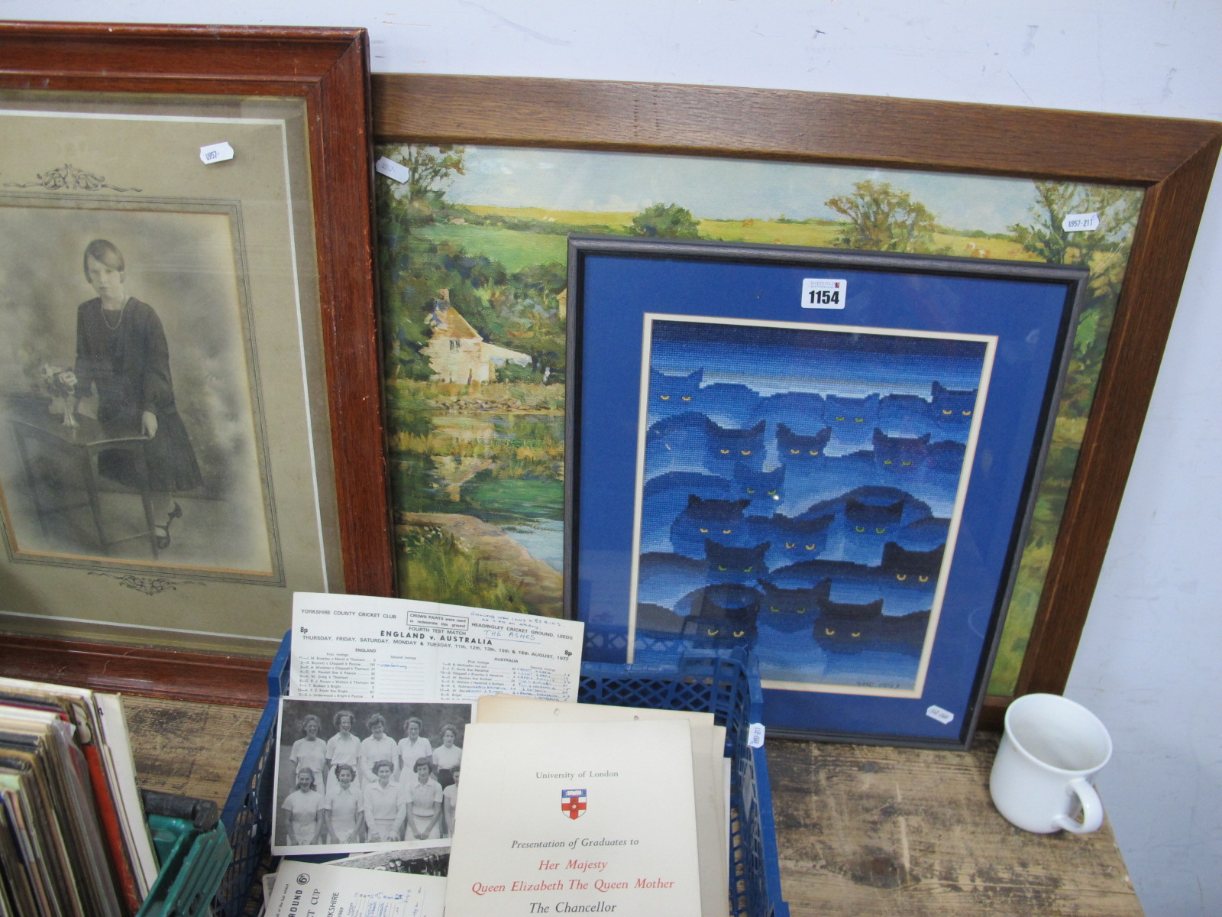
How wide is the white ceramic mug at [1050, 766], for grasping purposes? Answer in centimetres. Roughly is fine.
8 centimetres.
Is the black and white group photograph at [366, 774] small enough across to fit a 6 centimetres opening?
No.
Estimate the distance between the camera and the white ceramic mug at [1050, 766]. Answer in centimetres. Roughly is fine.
65 centimetres.
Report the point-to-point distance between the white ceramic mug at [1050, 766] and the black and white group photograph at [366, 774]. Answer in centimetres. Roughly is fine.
48 centimetres.
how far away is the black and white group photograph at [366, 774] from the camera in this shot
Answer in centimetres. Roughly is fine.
64 centimetres.
